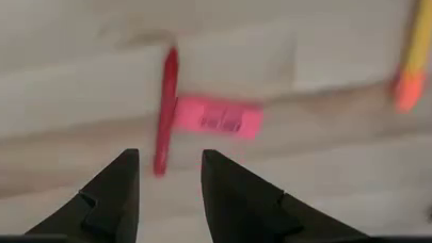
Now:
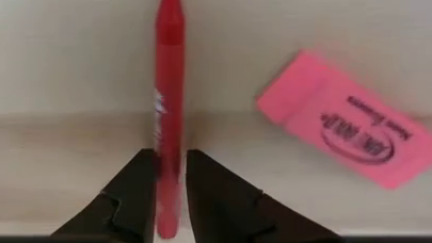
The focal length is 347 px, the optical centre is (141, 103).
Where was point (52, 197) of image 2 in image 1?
[75, 169]
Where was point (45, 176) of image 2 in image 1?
[69, 157]
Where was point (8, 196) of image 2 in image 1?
[50, 172]
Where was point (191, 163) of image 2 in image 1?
on the gripper
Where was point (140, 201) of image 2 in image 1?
on the gripper
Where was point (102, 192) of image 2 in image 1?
on the gripper
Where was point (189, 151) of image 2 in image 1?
on the gripper
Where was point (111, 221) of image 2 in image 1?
on the gripper
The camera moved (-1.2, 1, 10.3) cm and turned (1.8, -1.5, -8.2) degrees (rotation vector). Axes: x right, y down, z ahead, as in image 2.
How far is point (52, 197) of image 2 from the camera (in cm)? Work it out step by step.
Same point in image 1: (75, 169)
Lens distortion: small
Corrected for the turn = (75, 169) rotated by (-1.8, 1.5, 8.2) degrees = (74, 170)
Disparity in y = 170 - 197 = -27 px
Pixels from centre = 170 - 103 = 67 px
Depth = (focal length * move down - pixels from centre * move ahead) / disparity = (347 * 1 - 67 * 10.3) / (-27) = (347 - 690.1) / (-27) = -343.1 / (-27) = 12.7 cm
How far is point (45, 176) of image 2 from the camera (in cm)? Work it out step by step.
Same point in image 1: (69, 157)
Lens distortion: small
Corrected for the turn = (69, 157) rotated by (-1.8, 1.5, 8.2) degrees = (70, 158)
Disparity in x = 70 - 45 = 25 px
Pixels from centre = 70 - 141 = -71 px
Depth = (focal length * move right - pixels from centre * move ahead) / disparity = (347 * (-1.2) - (-71) * 10.3) / 25 = (-416.4 - (-731.3)) / 25 = 314.9 / 25 = 12.6 cm
